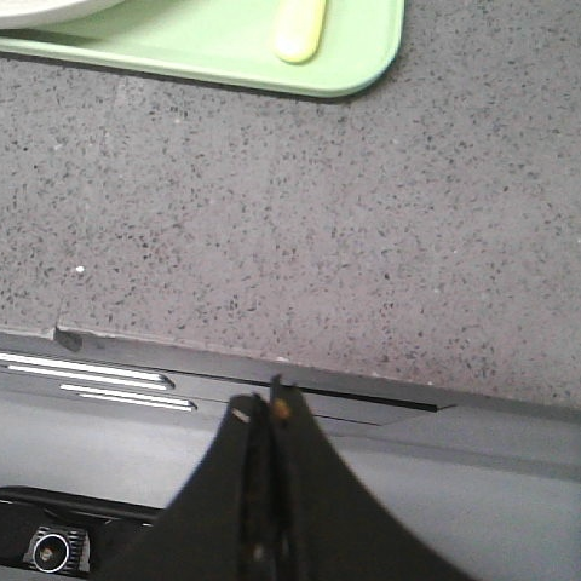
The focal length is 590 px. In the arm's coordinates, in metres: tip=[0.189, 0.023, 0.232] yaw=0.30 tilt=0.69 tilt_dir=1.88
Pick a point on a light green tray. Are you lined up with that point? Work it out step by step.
Light green tray: pixel (216, 41)
Spot straight below the gripper: (274, 461)
Error right in the image ≈ -0.023 m
Error up in the image ≈ 0.197 m
Image right, in the arm's axes = (cos(yaw), sin(yaw)) = (cos(0.30), sin(0.30)) = (0.955, 0.296)
Image up, in the arm's axes = (-sin(yaw), cos(yaw)) = (-0.296, 0.955)
Move = error right × image right + error up × image up = -0.023 × (0.955, 0.296) + 0.197 × (-0.296, 0.955) = (-0.080, 0.181) m
New position = tip + move = (0.189, 0.023) + (-0.080, 0.181) = (0.109, 0.204) m
Distance to move = √((-0.080)² + 0.181²) = 0.198 m
Lined up (within 0.02 m)? 0.198 ≥ 0.02, so no
